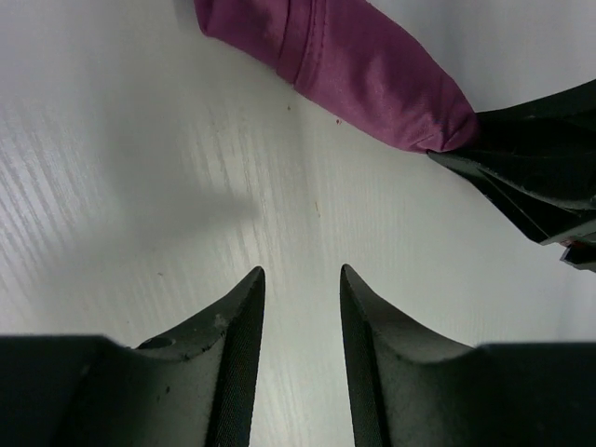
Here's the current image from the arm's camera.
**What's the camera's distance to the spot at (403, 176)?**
8.7 in.

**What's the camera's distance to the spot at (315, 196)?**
7.7 in.

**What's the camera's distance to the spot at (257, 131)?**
6.7 in.

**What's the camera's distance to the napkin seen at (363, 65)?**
6.0 in.

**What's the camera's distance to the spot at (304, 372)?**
9.0 in.

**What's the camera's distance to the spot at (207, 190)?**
6.6 in.

